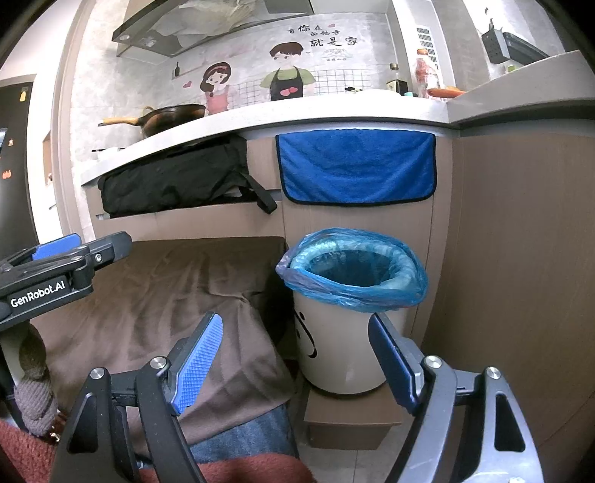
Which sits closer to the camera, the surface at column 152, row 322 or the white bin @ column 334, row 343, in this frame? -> the surface at column 152, row 322
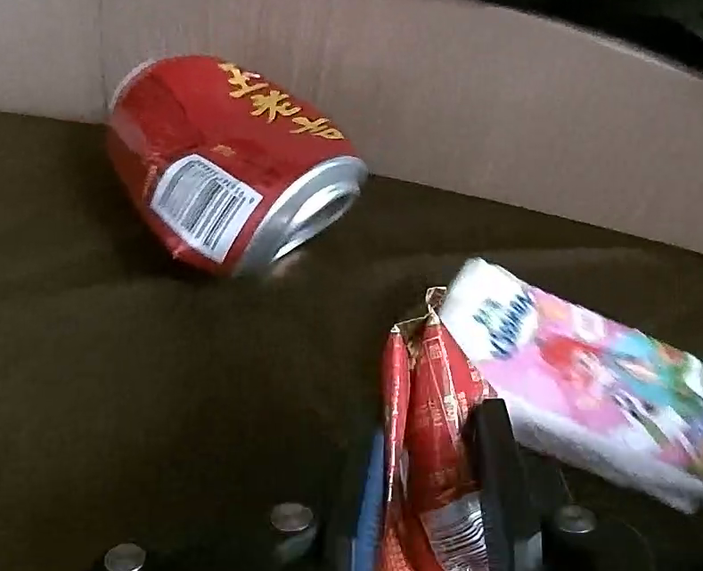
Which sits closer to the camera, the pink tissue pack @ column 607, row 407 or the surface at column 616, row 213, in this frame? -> the pink tissue pack @ column 607, row 407
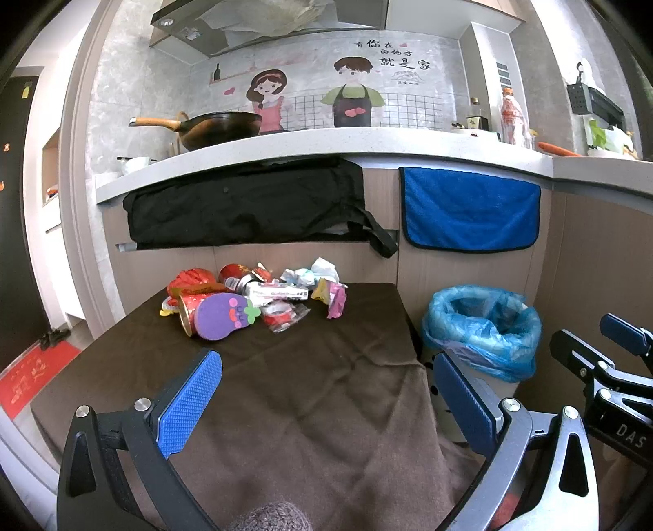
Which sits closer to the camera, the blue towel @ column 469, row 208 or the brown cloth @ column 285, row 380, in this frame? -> the brown cloth
